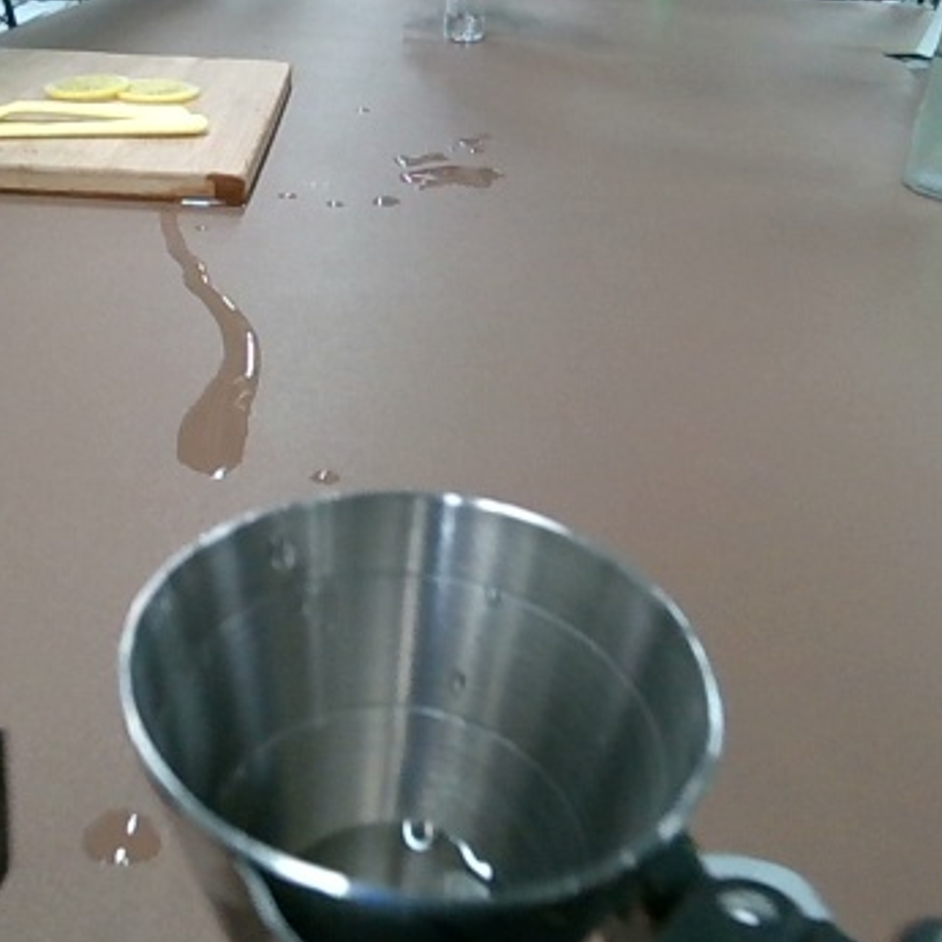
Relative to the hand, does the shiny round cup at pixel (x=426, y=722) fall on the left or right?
Right
